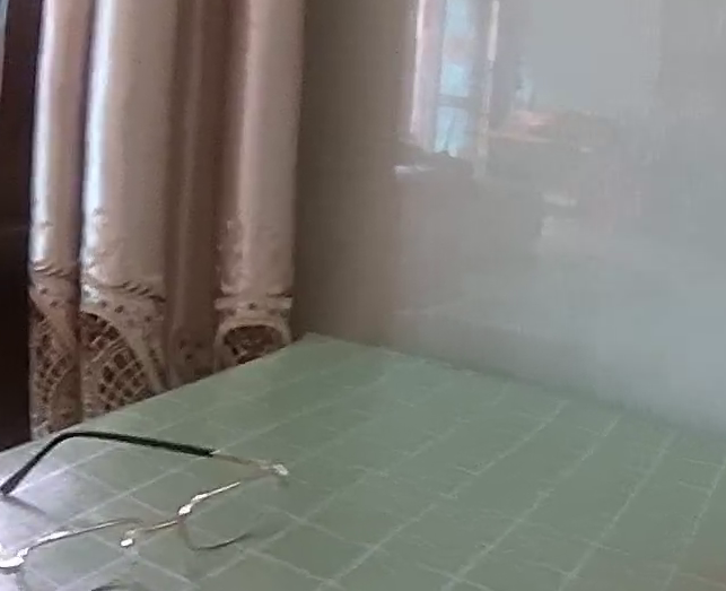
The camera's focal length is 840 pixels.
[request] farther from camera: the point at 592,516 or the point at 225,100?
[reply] point at 225,100
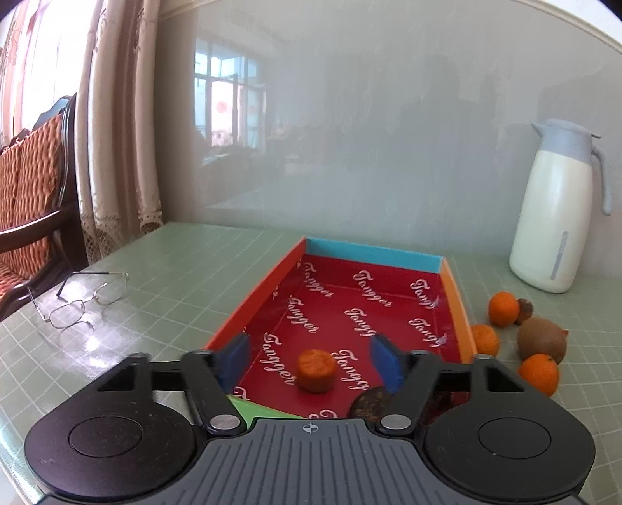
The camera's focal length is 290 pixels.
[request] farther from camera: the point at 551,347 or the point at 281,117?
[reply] point at 281,117
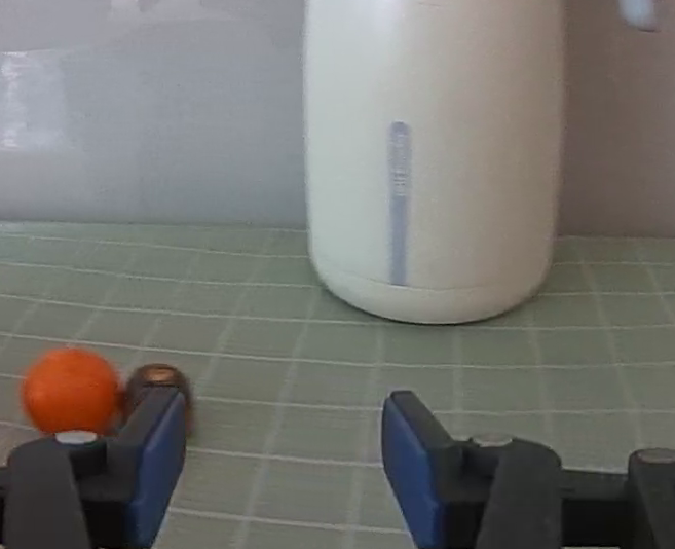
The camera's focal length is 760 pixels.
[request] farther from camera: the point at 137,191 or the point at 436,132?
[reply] point at 137,191
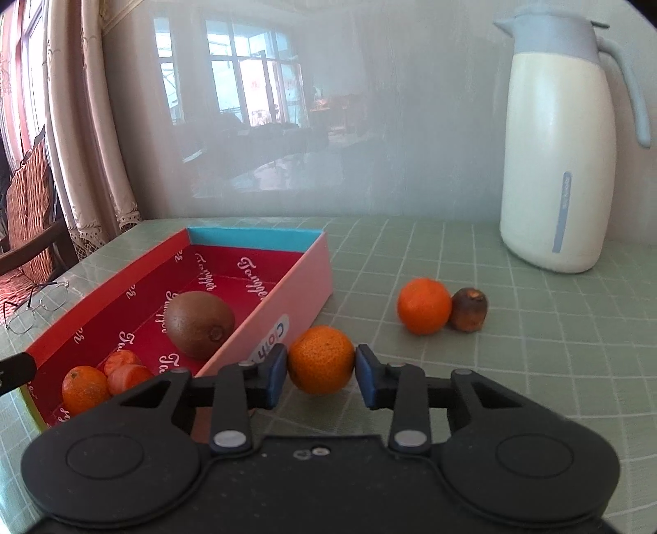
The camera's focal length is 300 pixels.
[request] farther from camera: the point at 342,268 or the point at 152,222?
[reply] point at 152,222
